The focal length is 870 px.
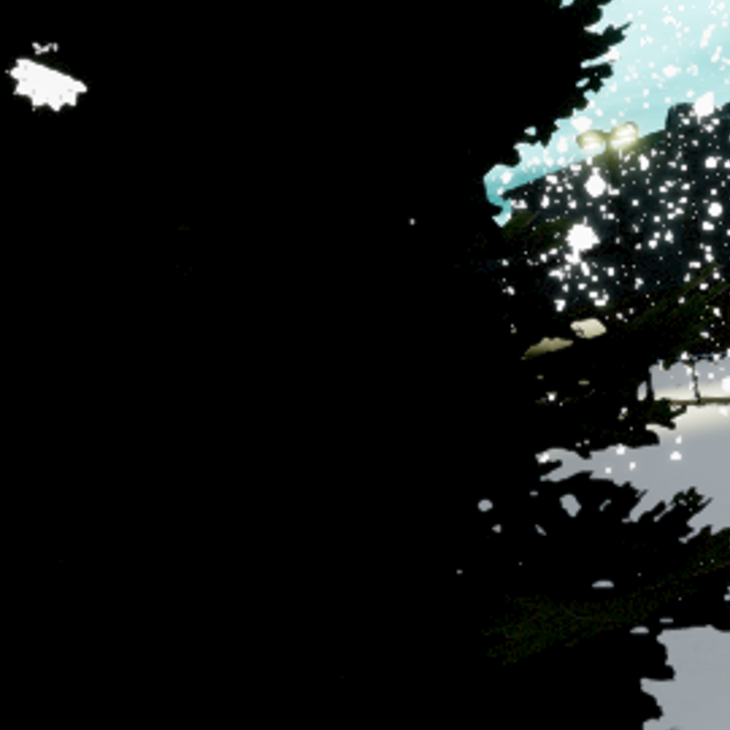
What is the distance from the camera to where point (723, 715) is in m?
6.38

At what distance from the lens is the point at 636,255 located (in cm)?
6119

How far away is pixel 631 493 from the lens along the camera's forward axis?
6.20 metres

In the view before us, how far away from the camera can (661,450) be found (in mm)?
20812
